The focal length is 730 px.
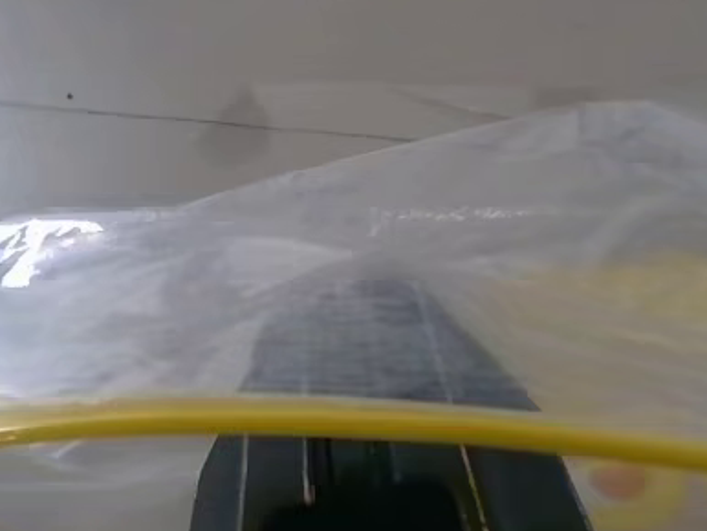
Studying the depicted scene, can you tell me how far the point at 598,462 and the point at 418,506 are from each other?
0.291 feet

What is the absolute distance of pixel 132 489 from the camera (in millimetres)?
169

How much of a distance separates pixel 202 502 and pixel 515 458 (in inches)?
1.18

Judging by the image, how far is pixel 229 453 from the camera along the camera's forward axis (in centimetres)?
7.3

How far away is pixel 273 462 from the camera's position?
7.0 centimetres

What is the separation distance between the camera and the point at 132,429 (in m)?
0.08

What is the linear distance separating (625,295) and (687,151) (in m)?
0.05

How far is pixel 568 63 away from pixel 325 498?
0.721ft

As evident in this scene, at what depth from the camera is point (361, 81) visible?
0.28m

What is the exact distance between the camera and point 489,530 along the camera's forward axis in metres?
0.06

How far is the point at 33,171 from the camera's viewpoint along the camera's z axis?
313 mm

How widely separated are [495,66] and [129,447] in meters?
0.18

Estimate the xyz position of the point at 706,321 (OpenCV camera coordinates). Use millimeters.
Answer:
(73, 12, 157)

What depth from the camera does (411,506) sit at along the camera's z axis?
66 mm

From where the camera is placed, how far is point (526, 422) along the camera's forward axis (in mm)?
70

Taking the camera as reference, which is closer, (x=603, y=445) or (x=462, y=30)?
(x=603, y=445)

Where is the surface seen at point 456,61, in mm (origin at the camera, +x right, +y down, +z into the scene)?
(39, -77, 274)

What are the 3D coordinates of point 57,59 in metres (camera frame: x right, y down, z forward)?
(-0.165, -0.115, 0.384)

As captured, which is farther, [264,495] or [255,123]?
[255,123]

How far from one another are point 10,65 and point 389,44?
0.790 ft

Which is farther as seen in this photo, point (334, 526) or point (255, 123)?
point (255, 123)
